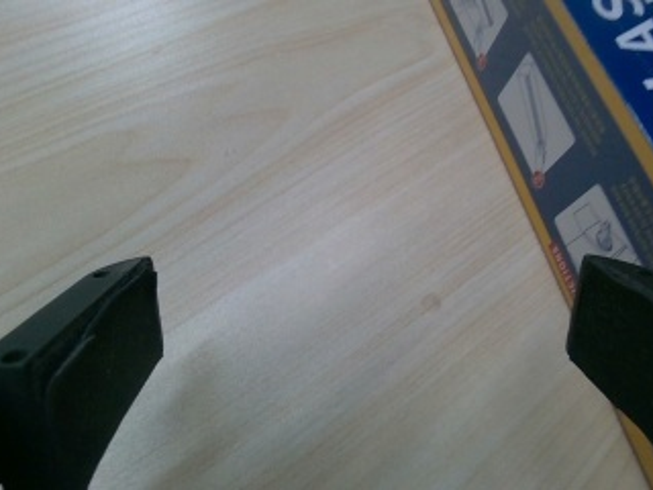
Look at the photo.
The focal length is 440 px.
<question>Need the camera-distance difference: the box at pixel (625, 113) minus the spot at (72, 329). No need to be exact. Reply in plain English.</question>
<answer>The front-to-back separation from the spot at (72, 329) back to the box at pixel (625, 113) is 5 cm.</answer>
<question>I want to know how far the box at pixel (625, 113) is from the spot at (72, 329). No need to be exact. Reply in plain English.</question>
<answer>As the crow flies, the box at pixel (625, 113) to the spot at (72, 329) is 13 cm.</answer>
<question>I want to know how far the spot at (170, 213) is from the camera. No need to be exact. Reply in plain English.</question>
<answer>From the lens, the spot at (170, 213) is about 14 cm away.</answer>
<question>Check whether the distance from the camera to the spot at (352, 256) is below 9 cm.</question>
<answer>no</answer>
<question>Roughly how far is the spot at (352, 256) from the spot at (170, 213) in the actual scene? No need to be exact. Reply in plain English.</question>
<answer>As the crow flies, the spot at (352, 256) to the spot at (170, 213) is 6 cm.</answer>
